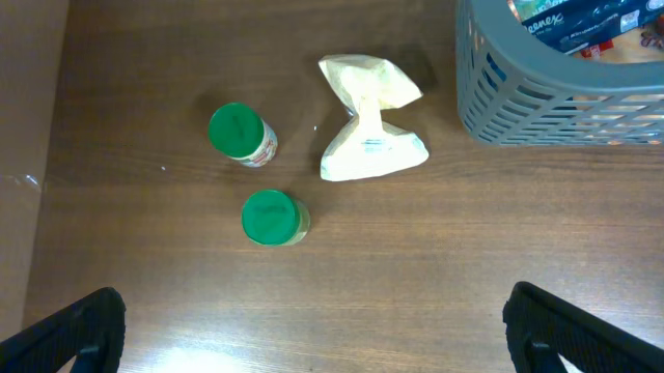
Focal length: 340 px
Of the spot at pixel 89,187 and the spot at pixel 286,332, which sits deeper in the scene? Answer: Farther: the spot at pixel 89,187
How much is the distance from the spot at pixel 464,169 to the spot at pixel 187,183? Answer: Looks like 15.7 inches.
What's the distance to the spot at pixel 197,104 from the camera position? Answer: 20.7 inches, roughly.
